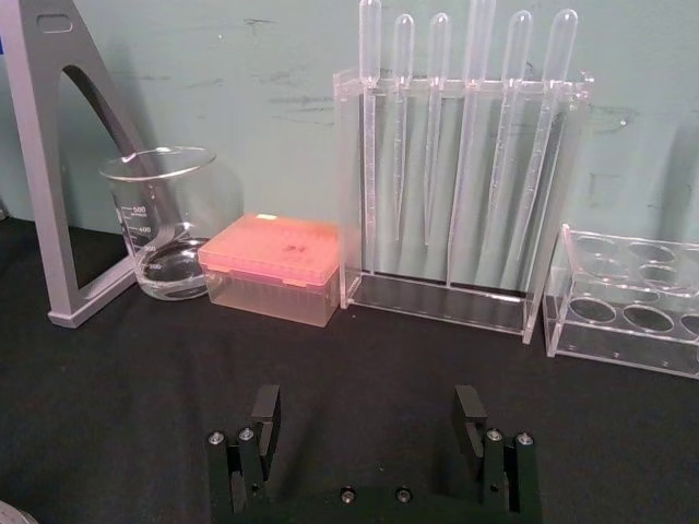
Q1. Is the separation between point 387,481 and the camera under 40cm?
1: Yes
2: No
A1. 1

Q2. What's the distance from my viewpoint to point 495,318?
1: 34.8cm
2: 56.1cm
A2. 1

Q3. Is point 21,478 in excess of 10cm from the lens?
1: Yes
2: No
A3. 1

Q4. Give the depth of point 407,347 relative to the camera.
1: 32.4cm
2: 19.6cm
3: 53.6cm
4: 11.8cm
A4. 1

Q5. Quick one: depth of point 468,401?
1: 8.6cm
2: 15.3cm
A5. 2

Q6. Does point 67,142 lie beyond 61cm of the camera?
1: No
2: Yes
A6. 1

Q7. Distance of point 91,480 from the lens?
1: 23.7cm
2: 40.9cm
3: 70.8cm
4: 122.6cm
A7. 1

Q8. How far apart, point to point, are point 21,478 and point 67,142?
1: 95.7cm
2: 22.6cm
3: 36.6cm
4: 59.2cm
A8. 3

